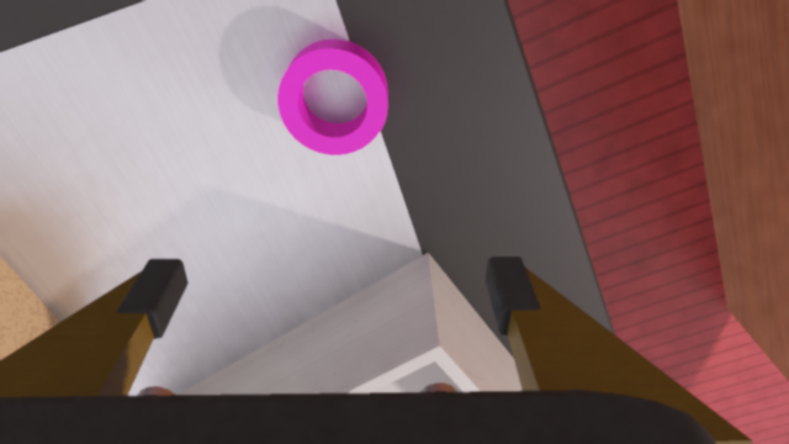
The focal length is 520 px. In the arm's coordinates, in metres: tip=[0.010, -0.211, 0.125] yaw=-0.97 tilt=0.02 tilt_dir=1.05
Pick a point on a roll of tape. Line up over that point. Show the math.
Roll of tape: at (318, 127)
Going straight down, the gripper lands at: (362, 77)
Offset right in the image ≈ -0.021 m
Offset up in the image ≈ -0.021 m
Image right, in the arm's axes = (cos(yaw), sin(yaw)) = (cos(-0.97), sin(-0.97)) = (0.565, -0.825)
Image up, in the arm's axes = (-sin(yaw), cos(yaw)) = (0.825, 0.565)
Move = offset right × image right + offset up × image up = -0.021 × (0.565, -0.825) + (-0.021) × (0.825, 0.565) = (-0.029, 0.005) m
Target = tip + move = (0.010, -0.211) + (-0.029, 0.005) = (-0.019, -0.206) m
Distance to move = √((-0.029)² + 0.005²) = 0.029 m
Lined up before the move (within 0.02 m)? 0.029 ≥ 0.02, so no
